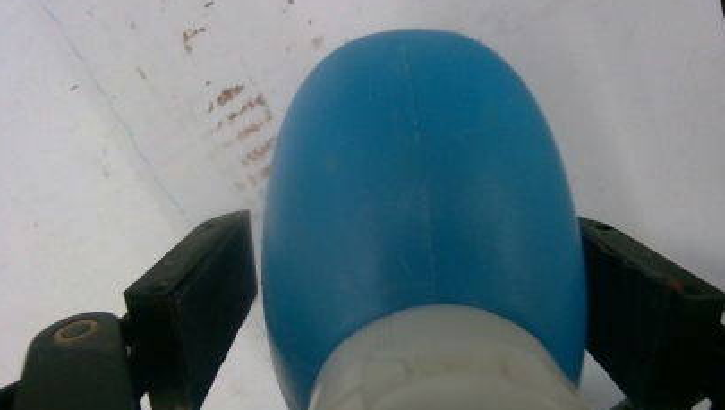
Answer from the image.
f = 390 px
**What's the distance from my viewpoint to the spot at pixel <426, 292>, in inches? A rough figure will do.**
3 inches

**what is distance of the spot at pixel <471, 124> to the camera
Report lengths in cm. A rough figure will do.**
8 centimeters

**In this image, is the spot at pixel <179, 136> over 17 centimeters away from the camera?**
Yes

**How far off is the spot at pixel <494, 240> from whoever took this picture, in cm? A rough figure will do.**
7 centimeters

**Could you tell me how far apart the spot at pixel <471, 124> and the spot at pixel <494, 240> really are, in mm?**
23 millimeters

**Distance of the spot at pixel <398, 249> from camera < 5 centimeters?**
No

